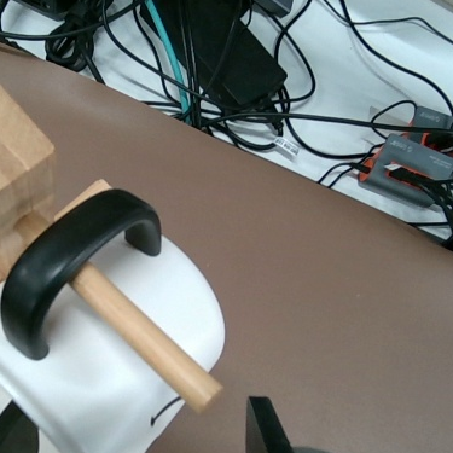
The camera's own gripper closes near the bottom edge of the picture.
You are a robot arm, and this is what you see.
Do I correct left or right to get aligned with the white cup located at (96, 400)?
Left for the white cup located at (96, 400).
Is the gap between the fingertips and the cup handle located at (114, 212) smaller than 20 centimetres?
Yes.
